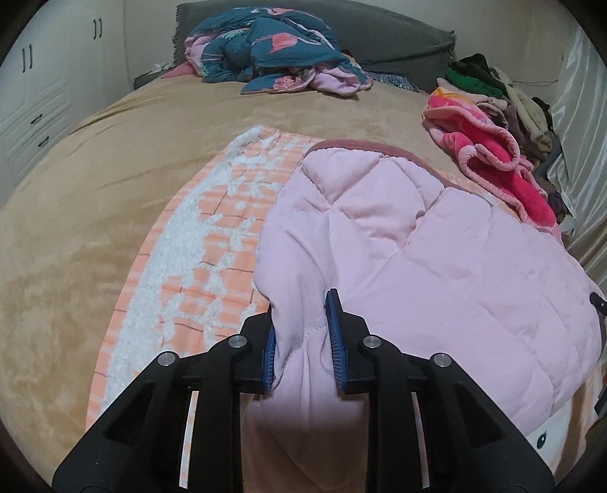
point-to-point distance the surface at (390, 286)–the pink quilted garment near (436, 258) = 5 centimetres
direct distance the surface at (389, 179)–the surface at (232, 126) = 44 centimetres
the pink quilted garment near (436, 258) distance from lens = 14 centimetres
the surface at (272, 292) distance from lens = 10 centimetres
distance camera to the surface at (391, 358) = 7 centimetres
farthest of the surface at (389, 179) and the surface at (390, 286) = the surface at (389, 179)
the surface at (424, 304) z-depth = 12 centimetres
